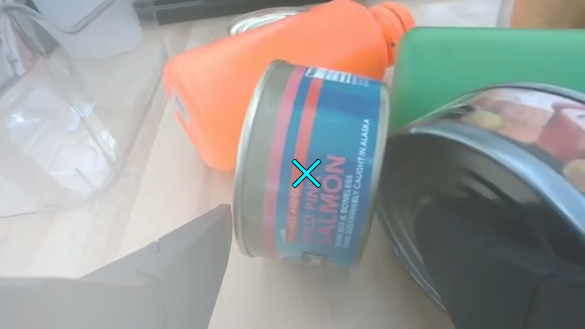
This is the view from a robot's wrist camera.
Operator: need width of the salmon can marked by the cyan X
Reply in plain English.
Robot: From the image, the width of the salmon can marked by the cyan X is estimated at 0.044 meters.
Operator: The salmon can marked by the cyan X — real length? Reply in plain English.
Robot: The longest side of the salmon can marked by the cyan X is approximately 0.068 meters.
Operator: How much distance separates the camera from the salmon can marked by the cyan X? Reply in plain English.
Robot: Looking through the camera, the salmon can marked by the cyan X is about 0.090 meters away.
